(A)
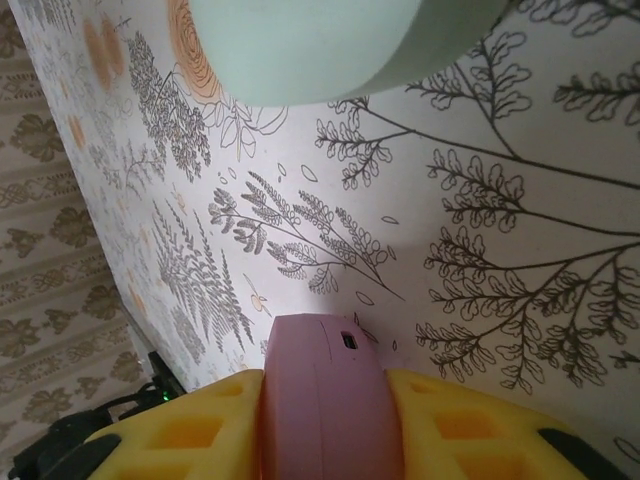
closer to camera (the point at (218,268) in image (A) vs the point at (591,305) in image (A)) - the point at (591,305) in image (A)
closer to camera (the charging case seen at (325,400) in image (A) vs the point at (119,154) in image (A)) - the charging case seen at (325,400) in image (A)
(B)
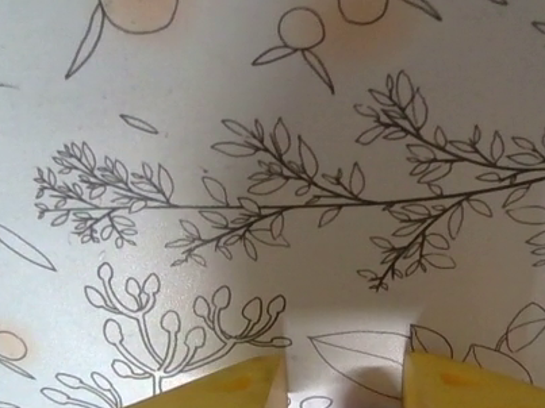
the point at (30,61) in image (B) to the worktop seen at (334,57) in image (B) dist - 4.4 cm
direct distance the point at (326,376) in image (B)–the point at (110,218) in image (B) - 4.6 cm
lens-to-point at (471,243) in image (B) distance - 7.9 cm
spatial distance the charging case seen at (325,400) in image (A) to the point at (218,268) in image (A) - 13.1 cm
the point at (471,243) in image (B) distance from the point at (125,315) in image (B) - 6.1 cm
